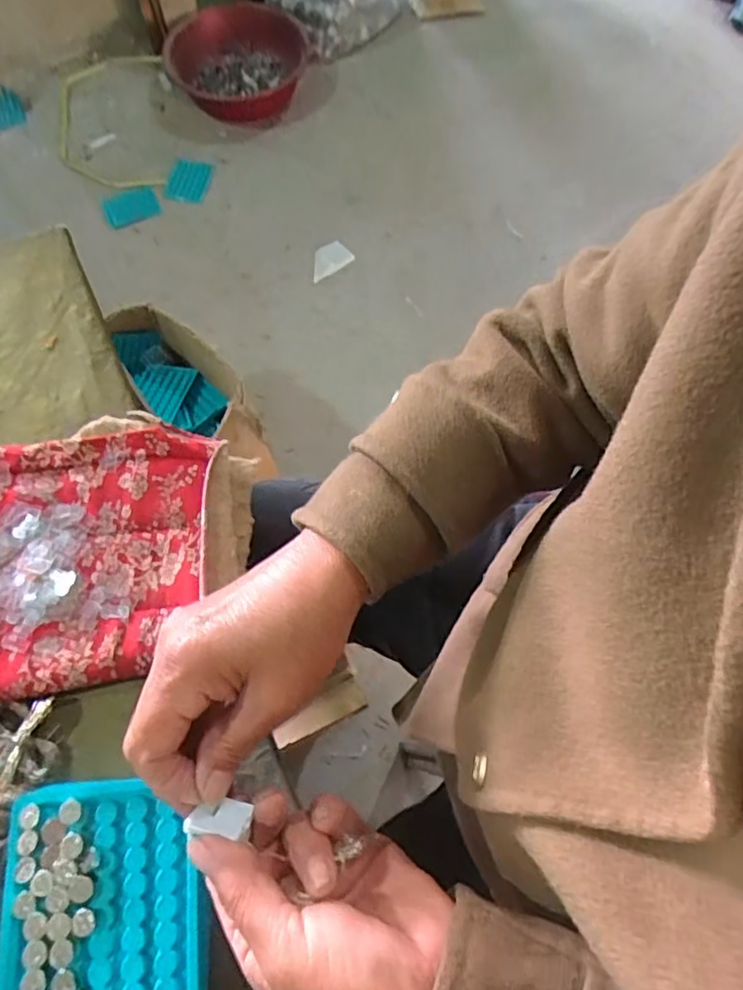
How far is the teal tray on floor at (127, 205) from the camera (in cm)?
142.9
